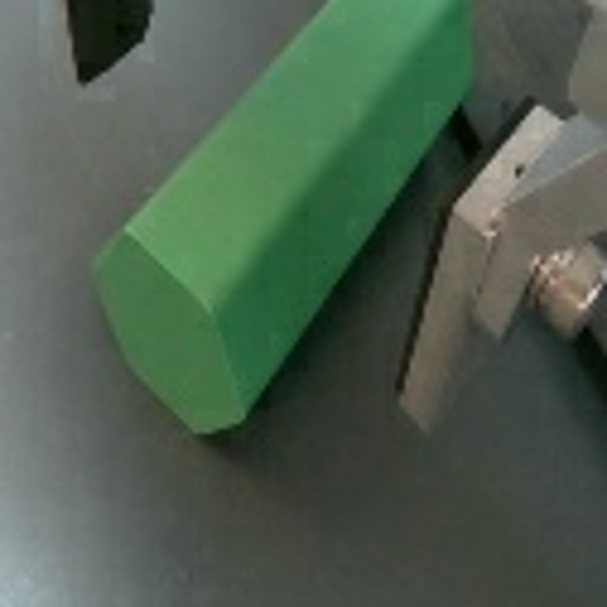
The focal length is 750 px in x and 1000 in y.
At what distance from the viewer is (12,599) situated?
141 mm

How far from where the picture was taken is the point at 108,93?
8.03 inches

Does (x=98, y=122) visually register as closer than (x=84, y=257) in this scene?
No

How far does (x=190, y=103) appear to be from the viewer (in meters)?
0.207

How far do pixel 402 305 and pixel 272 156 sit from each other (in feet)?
0.171

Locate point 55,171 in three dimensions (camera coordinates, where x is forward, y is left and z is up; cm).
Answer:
(18.9, 6.4, 2.6)

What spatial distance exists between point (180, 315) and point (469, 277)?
0.054 meters

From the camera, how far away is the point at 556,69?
199 mm

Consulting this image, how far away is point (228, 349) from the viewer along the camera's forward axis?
5.48 inches

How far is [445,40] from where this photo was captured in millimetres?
187

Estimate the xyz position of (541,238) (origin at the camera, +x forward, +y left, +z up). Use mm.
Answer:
(108, -32, 7)

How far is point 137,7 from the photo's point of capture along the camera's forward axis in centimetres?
17.1

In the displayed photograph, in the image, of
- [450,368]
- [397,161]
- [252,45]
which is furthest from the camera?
[252,45]

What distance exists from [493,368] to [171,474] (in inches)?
3.14

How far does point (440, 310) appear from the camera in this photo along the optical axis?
124mm

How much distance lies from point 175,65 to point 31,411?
0.091 m

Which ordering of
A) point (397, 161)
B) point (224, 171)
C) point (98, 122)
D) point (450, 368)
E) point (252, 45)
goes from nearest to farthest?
point (450, 368), point (224, 171), point (397, 161), point (98, 122), point (252, 45)

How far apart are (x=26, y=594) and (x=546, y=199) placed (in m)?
0.108

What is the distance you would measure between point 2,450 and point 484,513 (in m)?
0.105

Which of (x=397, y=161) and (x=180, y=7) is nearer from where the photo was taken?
(x=397, y=161)

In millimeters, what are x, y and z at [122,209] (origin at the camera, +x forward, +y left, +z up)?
(187, 46, 18)

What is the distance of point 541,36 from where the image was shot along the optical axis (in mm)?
202

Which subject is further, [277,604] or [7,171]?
[7,171]
